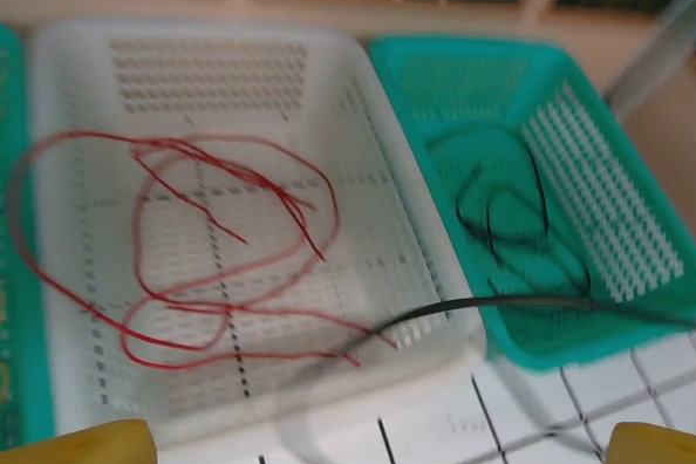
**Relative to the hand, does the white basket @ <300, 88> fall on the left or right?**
left

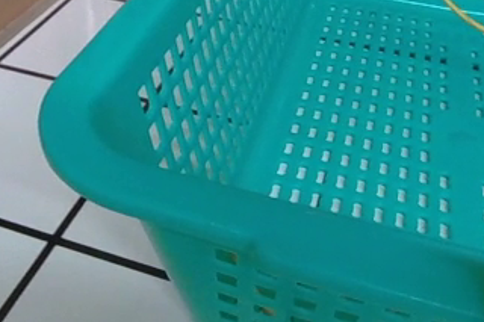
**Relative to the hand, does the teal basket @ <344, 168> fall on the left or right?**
right

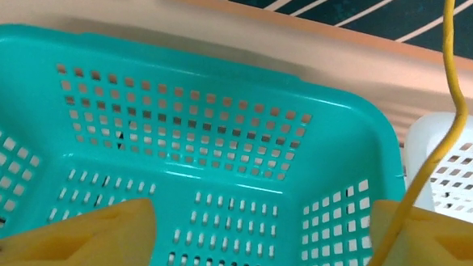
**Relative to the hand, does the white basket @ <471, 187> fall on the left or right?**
right

